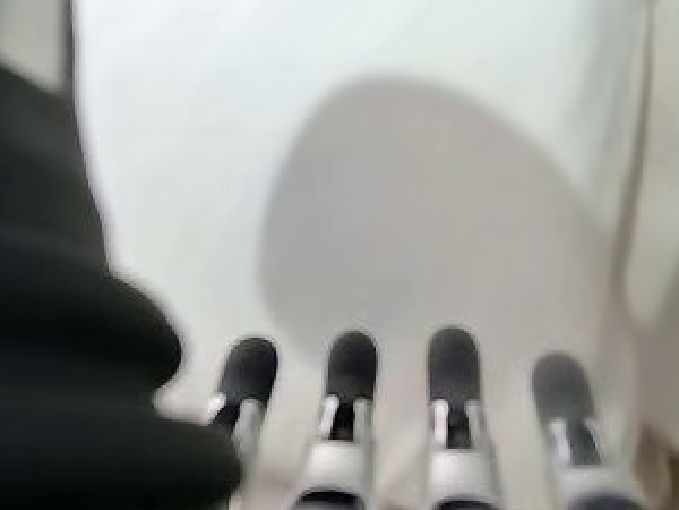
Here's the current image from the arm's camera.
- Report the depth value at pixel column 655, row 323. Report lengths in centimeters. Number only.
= 36.7
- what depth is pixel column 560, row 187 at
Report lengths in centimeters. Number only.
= 31.2
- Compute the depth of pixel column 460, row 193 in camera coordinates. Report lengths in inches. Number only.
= 12.8
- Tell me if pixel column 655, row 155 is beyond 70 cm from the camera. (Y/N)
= N
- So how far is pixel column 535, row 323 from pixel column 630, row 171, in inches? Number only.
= 3.3
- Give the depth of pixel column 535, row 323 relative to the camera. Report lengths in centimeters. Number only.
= 31.7
